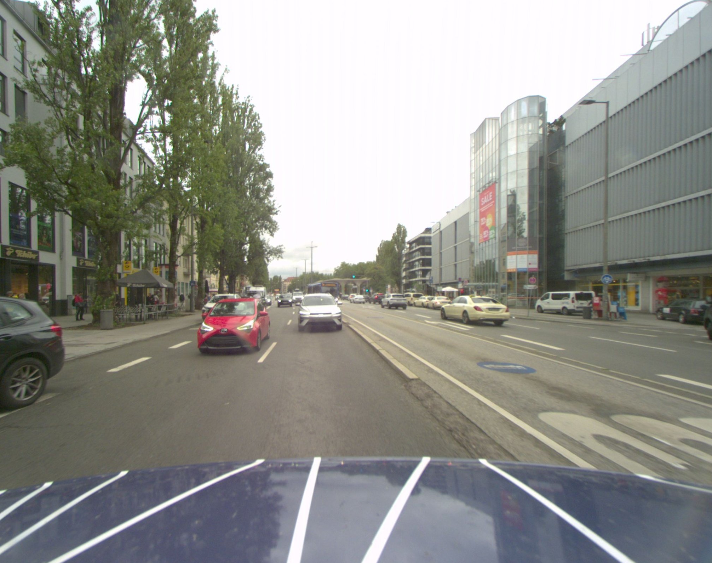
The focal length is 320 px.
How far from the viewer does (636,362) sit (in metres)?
9.52

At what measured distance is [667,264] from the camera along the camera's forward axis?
27.8 meters

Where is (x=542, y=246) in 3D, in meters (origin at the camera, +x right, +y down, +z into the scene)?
(19.94, -3.66, 38.19)

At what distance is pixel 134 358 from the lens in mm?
8146

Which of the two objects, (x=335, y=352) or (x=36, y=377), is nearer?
(x=36, y=377)

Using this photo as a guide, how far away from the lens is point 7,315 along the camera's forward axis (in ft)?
13.4

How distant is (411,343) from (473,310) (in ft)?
25.1

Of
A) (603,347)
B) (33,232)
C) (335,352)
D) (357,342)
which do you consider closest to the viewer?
(335,352)

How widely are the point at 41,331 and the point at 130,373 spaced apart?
245 centimetres

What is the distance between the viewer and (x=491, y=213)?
143ft

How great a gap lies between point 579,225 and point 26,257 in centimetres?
4640

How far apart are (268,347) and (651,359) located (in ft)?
35.5

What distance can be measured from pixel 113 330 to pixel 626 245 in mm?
38147

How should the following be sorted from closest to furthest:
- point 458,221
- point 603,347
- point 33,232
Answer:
point 603,347
point 33,232
point 458,221

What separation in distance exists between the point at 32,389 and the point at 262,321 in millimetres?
5648

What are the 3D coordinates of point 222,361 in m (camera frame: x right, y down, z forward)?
(-3.42, 2.02, 7.69)

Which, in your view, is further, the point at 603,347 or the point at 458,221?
the point at 458,221

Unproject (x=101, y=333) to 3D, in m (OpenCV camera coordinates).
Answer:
(-10.96, 2.20, 12.49)

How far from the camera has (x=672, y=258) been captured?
26539 millimetres

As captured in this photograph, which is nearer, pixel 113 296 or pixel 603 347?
pixel 603 347

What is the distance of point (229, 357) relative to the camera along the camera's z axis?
318 inches

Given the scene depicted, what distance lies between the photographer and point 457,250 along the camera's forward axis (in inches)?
3013

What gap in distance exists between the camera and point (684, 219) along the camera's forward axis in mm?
25973
